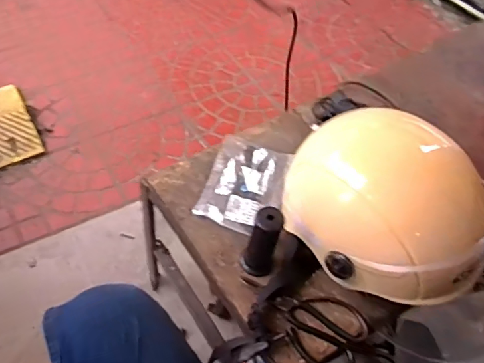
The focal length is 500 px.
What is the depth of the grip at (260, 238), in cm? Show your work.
Edges: (271, 206), (253, 277)
Physical span ≈ 9.1 cm
Apparent span = sqrt((271 - 253)^2 + (277 - 206)^2) = 73 px
Depth = focal length * physical span / apparent span = 500 * 9.1 / 73 = 62.3 cm
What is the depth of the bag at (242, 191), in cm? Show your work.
Edges: (261, 146), (226, 228)
Physical span ≈ 13.3 cm
Apparent span = sqrt((261 - 226)^2 + (228 - 146)^2) = 89 px
Depth = focal length * physical span / apparent span = 500 * 13.3 / 89 = 74.7 cm
